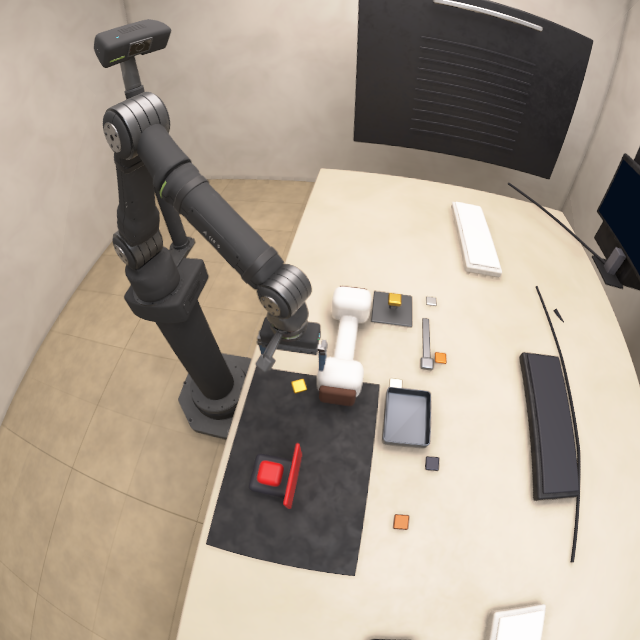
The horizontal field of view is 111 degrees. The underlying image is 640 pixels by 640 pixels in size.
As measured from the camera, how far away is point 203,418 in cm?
149.8

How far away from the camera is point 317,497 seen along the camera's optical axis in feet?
2.096

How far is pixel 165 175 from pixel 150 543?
1524 mm

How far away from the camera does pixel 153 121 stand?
425mm

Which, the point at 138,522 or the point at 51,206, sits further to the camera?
the point at 51,206

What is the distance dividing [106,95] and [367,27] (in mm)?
2133

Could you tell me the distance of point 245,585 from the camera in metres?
0.517

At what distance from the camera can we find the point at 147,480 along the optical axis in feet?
4.359

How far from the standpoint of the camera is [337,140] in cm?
253.2

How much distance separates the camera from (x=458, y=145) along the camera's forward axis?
159.2 cm

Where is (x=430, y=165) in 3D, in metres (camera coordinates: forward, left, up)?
(2.547, -0.955, 1.335)

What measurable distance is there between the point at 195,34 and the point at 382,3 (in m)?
1.716

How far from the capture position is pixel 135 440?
1450 mm

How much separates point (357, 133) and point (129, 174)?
4.937ft

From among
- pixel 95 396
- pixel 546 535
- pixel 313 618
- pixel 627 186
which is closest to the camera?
pixel 313 618

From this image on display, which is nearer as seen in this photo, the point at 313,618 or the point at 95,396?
the point at 313,618

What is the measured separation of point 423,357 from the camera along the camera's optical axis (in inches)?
33.04

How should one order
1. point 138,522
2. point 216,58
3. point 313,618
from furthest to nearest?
point 216,58 → point 138,522 → point 313,618

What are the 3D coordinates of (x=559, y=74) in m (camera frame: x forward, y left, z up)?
(1.071, -1.256, 1.288)

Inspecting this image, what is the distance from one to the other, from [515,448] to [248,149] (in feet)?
9.811

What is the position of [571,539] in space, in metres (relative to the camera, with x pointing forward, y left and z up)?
(0.517, -0.614, -0.536)

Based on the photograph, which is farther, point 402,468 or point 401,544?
point 402,468

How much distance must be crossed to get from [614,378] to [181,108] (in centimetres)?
348.0
